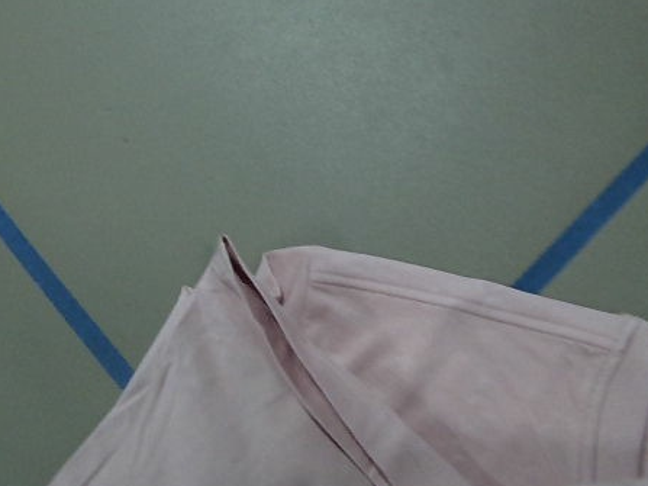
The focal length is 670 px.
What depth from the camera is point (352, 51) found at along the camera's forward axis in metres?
0.313

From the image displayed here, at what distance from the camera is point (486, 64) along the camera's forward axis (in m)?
0.296

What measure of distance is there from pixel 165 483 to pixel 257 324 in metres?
0.076

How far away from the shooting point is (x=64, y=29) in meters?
0.354

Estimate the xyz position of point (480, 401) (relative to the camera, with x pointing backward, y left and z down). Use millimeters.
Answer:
(-265, -61, 62)

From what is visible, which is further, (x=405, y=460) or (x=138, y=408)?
(x=138, y=408)

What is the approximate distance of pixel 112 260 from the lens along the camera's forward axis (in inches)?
12.40

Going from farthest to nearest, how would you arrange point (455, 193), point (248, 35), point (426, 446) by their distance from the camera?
point (248, 35) → point (455, 193) → point (426, 446)

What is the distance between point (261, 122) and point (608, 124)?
152 millimetres

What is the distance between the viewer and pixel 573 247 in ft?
0.888

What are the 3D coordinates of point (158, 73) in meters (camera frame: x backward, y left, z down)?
(-0.334, 0.083, -0.085)

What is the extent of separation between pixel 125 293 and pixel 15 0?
0.609 ft

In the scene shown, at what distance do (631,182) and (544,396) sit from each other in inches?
3.68

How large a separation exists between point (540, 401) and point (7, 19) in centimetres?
33.3

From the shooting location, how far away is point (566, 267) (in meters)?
0.269

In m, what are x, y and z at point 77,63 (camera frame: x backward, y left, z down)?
(-0.347, 0.128, -0.094)

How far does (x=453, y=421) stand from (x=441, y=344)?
1.18 inches

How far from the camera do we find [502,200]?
0.921ft

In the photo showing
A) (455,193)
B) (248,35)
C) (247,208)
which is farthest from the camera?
(248,35)

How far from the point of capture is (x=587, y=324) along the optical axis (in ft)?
0.859

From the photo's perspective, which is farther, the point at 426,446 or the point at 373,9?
the point at 373,9

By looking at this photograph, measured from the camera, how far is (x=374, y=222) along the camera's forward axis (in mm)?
291
